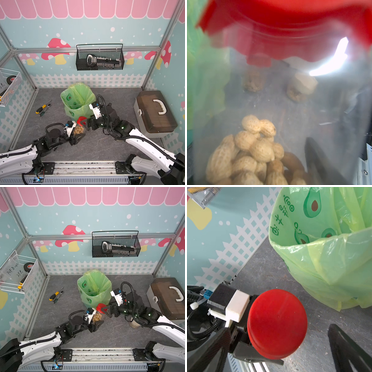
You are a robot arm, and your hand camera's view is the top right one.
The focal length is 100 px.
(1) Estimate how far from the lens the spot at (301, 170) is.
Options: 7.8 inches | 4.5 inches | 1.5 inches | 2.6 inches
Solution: 2.6 inches
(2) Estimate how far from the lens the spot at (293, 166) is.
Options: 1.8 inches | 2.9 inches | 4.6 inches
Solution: 2.9 inches
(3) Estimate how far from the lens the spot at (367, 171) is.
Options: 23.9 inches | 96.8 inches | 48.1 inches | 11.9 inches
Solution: 11.9 inches
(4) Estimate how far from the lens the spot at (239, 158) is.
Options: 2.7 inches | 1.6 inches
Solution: 2.7 inches
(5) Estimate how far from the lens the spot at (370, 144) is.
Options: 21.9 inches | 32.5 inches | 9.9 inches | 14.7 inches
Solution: 14.7 inches
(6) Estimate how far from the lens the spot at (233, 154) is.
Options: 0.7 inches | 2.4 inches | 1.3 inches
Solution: 2.4 inches
